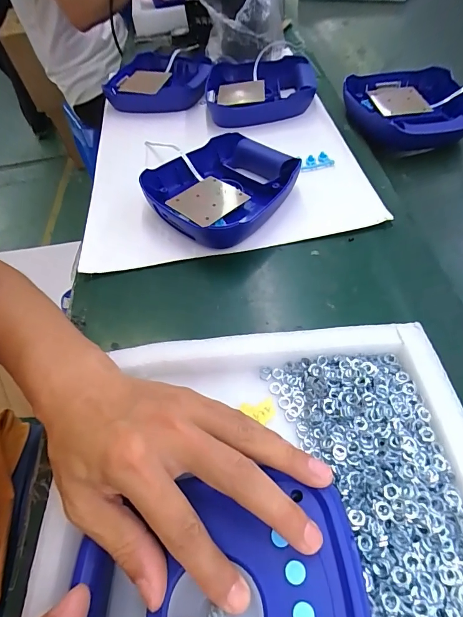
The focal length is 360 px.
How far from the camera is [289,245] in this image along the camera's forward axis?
42.9 centimetres

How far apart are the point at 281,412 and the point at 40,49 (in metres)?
1.14

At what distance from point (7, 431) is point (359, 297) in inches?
17.87

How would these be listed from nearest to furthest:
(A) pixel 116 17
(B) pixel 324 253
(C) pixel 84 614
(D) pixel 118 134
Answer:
(C) pixel 84 614
(B) pixel 324 253
(D) pixel 118 134
(A) pixel 116 17

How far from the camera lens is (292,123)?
1.968 ft

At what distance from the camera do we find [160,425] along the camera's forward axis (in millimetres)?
218

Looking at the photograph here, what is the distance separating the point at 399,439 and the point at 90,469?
20.4 cm

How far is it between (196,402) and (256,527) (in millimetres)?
83

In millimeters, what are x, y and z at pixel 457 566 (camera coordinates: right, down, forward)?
(133, 152, 214)

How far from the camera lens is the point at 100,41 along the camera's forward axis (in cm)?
91.6

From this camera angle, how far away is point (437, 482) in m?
0.24

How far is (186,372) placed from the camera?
1.041 ft

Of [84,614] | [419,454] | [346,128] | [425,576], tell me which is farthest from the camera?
[346,128]

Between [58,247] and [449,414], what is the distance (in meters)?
1.05

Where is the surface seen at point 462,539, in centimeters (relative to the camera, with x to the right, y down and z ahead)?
(13.9, 14.0, 22.0)

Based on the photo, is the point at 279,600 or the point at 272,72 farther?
the point at 272,72

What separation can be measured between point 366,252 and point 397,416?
8.40 inches

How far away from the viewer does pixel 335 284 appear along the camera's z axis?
39.0cm

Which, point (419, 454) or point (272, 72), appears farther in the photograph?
point (272, 72)

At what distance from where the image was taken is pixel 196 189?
471 mm

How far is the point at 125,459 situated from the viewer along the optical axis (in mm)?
197

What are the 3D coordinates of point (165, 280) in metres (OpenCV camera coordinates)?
(-0.077, -0.033, 0.423)
